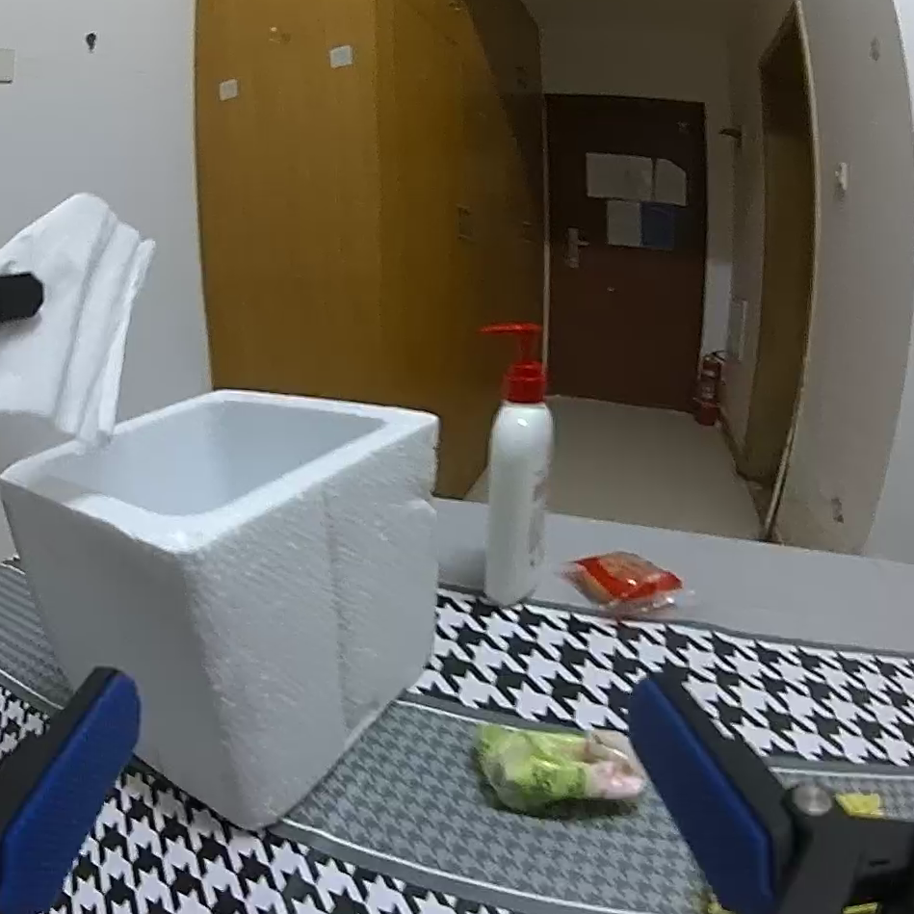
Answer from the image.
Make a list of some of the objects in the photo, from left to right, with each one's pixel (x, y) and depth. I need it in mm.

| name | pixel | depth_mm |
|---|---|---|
| white styrofoam box | [262, 568] | 213 |
| white pump bottle | [521, 440] | 378 |
| green snack package | [529, 771] | 250 |
| red snack package | [620, 584] | 404 |
| brown door | [628, 189] | 3075 |
| red fire extinguisher | [708, 390] | 3198 |

